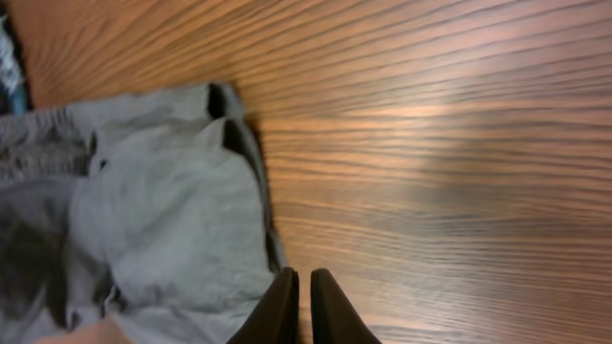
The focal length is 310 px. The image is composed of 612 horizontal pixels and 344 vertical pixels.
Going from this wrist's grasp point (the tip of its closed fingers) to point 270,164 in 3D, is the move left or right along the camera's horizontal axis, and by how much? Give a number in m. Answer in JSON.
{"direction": "left", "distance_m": 0.028}

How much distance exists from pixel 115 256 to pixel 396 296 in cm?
33.7

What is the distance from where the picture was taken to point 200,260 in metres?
0.32

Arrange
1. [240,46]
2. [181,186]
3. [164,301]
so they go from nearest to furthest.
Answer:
[240,46]
[181,186]
[164,301]

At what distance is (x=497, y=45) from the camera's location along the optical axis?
0.588ft

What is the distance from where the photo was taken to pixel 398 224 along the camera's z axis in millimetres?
228

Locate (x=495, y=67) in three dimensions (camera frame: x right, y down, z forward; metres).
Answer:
(0.114, -0.061, 0.182)

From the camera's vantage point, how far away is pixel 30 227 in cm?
41.5

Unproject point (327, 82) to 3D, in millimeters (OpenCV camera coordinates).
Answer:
(18, -65, 230)

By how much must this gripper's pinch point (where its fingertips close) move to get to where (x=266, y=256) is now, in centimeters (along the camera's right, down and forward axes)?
(-3.4, 4.4, 18.9)

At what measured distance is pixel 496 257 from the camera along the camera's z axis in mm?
202

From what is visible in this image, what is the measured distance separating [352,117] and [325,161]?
0.04 metres

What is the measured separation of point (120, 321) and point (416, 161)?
40.8 centimetres

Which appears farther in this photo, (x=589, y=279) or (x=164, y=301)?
(x=164, y=301)

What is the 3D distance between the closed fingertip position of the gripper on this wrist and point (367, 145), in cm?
14.9

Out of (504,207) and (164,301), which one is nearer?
(504,207)

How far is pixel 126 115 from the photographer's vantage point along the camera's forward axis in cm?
33.6

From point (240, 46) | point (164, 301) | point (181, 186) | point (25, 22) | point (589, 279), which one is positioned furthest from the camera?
point (25, 22)

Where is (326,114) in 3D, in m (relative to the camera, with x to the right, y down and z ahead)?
(0.018, -0.043, 0.236)

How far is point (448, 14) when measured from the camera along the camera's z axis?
0.19 m

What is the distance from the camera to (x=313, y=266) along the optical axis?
0.884 ft

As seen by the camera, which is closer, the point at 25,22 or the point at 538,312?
the point at 538,312

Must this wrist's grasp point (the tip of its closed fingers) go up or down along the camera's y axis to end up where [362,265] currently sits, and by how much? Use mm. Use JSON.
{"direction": "down", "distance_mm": 41}

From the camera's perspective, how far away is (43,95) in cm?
40.7

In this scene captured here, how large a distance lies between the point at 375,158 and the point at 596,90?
0.412ft

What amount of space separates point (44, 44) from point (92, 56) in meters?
0.10

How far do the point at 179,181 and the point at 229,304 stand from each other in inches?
5.31
